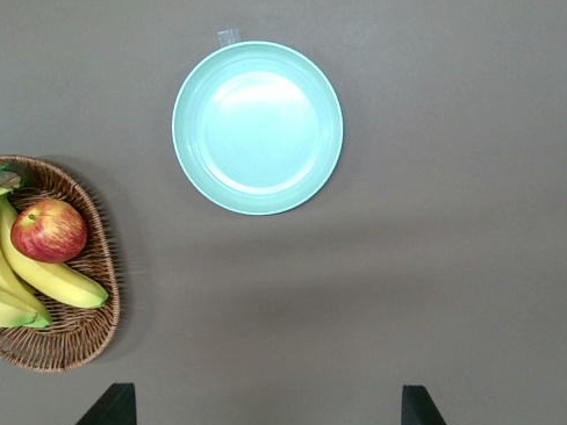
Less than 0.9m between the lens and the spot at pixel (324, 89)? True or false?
True
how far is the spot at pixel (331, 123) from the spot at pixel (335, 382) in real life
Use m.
0.34m
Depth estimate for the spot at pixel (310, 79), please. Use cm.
52cm
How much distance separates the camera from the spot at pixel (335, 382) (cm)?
60cm
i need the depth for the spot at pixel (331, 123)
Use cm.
52cm
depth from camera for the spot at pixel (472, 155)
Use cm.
54cm
